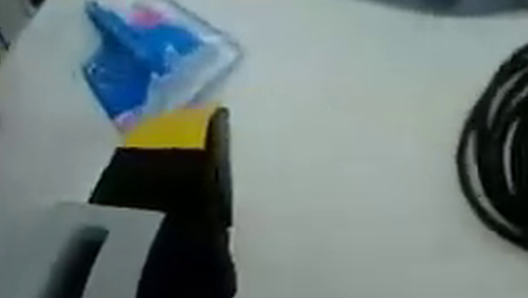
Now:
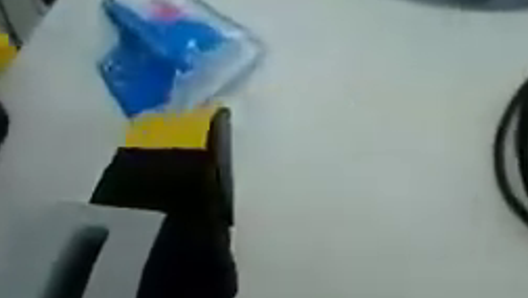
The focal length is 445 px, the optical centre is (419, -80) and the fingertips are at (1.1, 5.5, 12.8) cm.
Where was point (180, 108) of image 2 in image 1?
[158, 110]
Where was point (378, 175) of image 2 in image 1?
[349, 177]
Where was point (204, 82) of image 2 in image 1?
[182, 85]
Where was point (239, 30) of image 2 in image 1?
[217, 34]
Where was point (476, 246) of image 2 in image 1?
[445, 249]
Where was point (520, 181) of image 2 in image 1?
[481, 185]
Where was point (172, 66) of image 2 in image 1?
[150, 69]
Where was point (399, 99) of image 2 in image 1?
[369, 103]
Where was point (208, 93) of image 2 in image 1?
[187, 95]
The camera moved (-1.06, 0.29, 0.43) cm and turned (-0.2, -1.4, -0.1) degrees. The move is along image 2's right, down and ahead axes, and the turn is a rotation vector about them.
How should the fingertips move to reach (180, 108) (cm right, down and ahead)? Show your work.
In image 1: (158, 110)
Lens distortion: too large to triangulate
Estimated depth ≈ 21.4 cm
Right of the camera ≈ -13.9 cm
Down from the camera ≈ 10.9 cm
From the fingertips = (right, down, depth) - fingertips = (-13.9, 10.9, 21.4) - (1.1, 5.5, 12.8) = (-15.0, 5.4, 8.6) cm
If I closed now, would that point be between the fingertips? no
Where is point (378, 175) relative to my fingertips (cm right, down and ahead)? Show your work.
In image 1: (349, 177)
Lens distortion: too large to triangulate
Estimated depth ≈ 18.2 cm
Right of the camera ≈ -1.9 cm
Down from the camera ≈ 11.8 cm
From the fingertips = (right, down, depth) - fingertips = (-1.9, 11.8, 18.2) - (1.1, 5.5, 12.8) = (-3.0, 6.3, 5.4) cm
If I closed now, would that point be between the fingertips? no
